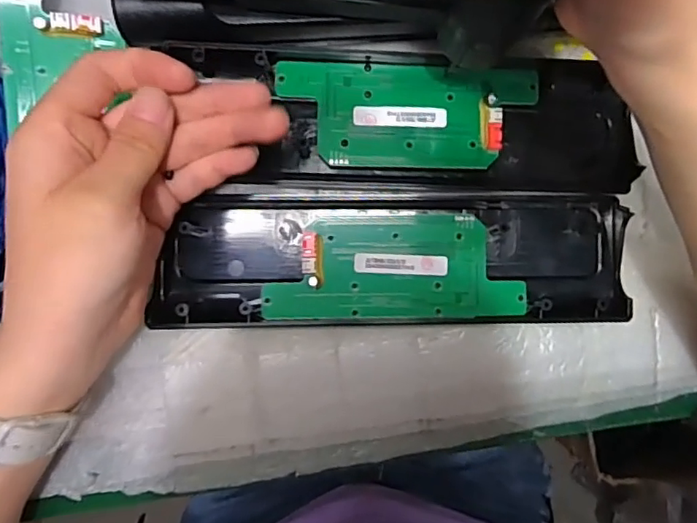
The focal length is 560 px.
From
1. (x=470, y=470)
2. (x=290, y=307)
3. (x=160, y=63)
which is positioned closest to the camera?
(x=160, y=63)

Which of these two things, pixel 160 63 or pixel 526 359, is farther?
pixel 526 359

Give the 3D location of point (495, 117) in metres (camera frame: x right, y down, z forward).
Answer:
(0.077, -0.075, 0.286)

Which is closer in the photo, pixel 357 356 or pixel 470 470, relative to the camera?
pixel 357 356

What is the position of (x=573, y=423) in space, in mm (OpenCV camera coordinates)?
(128, 92, 307)

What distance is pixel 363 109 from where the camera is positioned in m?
0.29

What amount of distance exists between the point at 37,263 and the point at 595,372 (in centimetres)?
27.6

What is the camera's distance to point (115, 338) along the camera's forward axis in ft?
0.81

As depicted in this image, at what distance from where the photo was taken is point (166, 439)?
0.995 ft

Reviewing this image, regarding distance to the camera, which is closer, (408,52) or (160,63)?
(160,63)

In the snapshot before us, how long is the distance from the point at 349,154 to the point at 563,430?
7.69 inches

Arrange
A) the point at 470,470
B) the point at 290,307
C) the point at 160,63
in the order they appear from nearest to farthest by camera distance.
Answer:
the point at 160,63 < the point at 290,307 < the point at 470,470

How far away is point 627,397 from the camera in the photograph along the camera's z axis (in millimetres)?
305

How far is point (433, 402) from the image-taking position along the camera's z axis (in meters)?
0.30

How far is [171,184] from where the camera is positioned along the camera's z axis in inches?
10.18

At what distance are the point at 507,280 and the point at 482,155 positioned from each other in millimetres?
69

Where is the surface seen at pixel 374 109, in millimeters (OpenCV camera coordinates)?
(14, -80, 292)

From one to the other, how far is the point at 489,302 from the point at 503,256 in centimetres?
2.7

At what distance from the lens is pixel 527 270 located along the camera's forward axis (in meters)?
0.30

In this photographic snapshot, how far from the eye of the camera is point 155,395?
0.30 metres

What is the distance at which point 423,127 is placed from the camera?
11.50 inches

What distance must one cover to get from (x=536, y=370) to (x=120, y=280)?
214mm

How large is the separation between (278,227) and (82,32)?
132 mm
